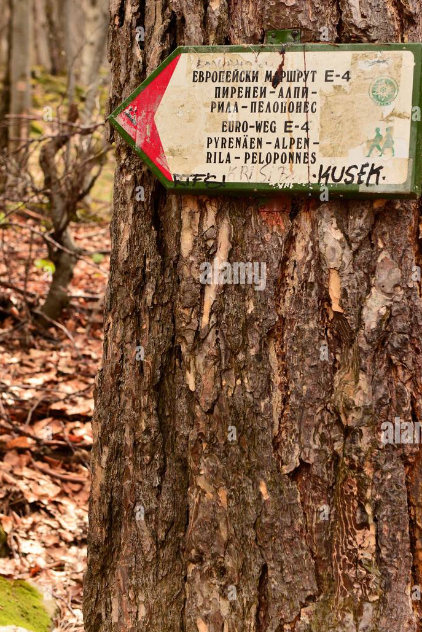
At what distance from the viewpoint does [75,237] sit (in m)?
6.89

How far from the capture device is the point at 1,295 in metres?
5.26

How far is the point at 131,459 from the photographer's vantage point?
5.98ft

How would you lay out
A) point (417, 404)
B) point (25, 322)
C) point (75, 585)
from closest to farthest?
point (417, 404)
point (75, 585)
point (25, 322)

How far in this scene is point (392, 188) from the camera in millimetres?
1569

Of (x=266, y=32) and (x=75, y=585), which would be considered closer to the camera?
(x=266, y=32)

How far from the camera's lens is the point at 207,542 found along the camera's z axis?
1718mm

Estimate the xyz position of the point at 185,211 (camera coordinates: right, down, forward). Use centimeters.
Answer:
(-7, -27, 173)

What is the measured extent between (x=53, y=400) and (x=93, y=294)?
1773 mm

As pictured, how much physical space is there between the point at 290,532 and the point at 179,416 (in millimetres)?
398

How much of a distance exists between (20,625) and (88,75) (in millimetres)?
8528

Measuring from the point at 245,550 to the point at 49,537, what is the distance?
6.45 feet

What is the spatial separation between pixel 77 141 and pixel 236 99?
16.1ft

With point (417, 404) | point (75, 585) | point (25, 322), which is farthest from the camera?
point (25, 322)

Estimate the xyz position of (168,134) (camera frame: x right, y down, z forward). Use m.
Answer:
(-0.11, -0.46, 1.72)

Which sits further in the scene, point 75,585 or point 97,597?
point 75,585

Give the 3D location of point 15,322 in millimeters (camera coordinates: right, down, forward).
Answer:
(-1491, 46, 5197)

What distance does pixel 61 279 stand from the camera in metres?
5.22

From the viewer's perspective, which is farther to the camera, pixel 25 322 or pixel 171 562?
pixel 25 322

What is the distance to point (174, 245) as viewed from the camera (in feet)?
5.73

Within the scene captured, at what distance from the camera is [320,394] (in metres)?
1.62

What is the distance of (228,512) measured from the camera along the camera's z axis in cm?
169

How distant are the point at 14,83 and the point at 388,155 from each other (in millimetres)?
9587
